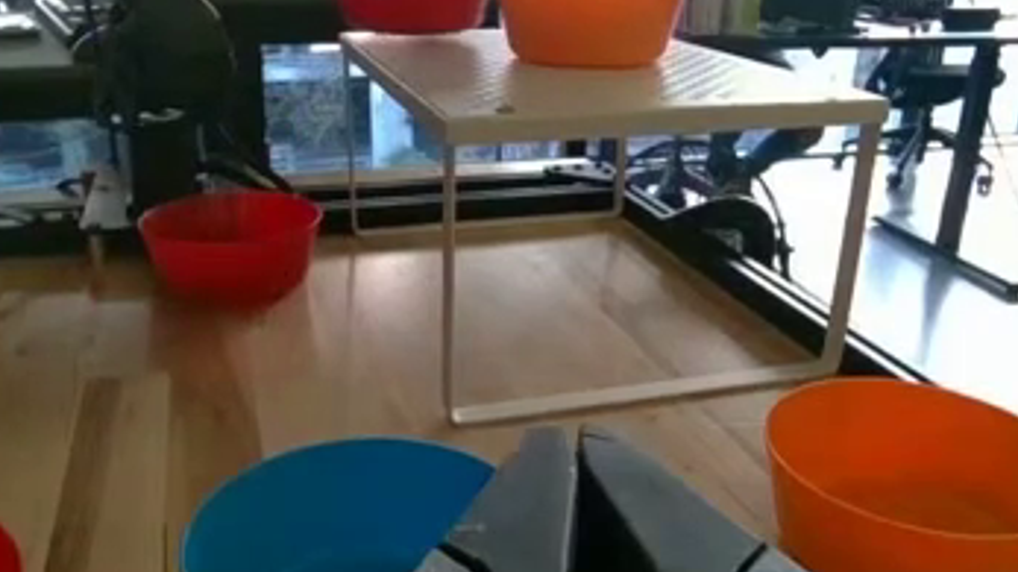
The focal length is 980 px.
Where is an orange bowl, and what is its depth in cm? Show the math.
Position in the image: (585, 19)
Opposite edges: (504, 16), (674, 23)
Span in pixels = √((674 - 504)² + (23 - 16)²) = 170 px
Physical span ≈ 9.6 cm
Distance from the camera = focal length · physical span / span in pixels = 980 · 9.6 / 170 = 55.3 cm
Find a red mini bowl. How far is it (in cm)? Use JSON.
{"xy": [429, 4], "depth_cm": 66.6}
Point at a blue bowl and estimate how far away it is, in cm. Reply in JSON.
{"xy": [318, 529], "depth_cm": 37.3}
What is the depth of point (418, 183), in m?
0.83
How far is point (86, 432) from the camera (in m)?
0.47
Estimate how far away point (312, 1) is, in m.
1.20
